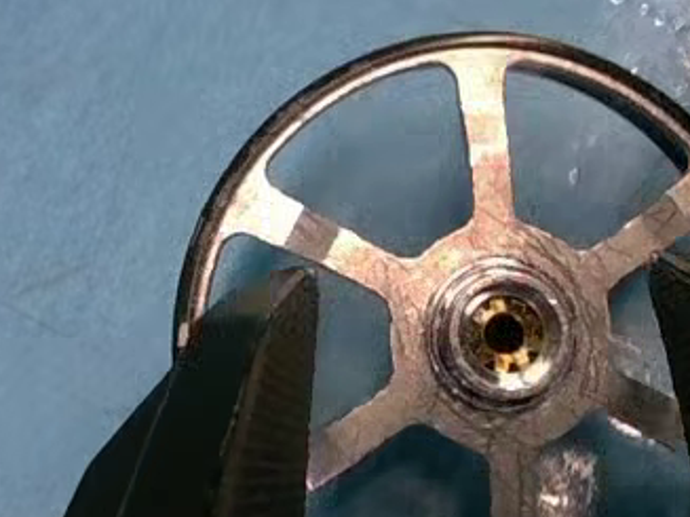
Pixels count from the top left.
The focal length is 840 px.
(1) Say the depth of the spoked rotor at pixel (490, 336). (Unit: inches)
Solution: Around 4.0 in
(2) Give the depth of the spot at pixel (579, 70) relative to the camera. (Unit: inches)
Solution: Around 4.5 in
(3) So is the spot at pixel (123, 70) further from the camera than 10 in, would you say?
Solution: No
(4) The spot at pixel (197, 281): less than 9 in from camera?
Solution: Yes
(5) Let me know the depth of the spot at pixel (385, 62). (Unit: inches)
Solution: Around 5.0 in
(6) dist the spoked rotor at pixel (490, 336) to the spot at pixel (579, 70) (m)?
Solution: Around 0.041 m
